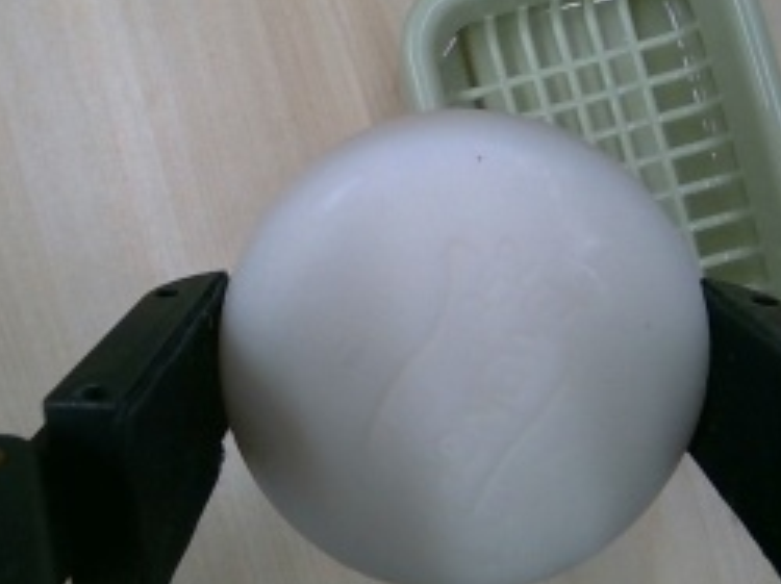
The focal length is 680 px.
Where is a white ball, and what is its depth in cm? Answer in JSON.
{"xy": [467, 335], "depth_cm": 7.7}
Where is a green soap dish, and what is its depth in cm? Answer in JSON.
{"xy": [591, 32], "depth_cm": 17.4}
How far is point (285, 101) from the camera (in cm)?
19.6
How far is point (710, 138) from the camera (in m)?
0.172
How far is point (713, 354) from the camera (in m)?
0.087
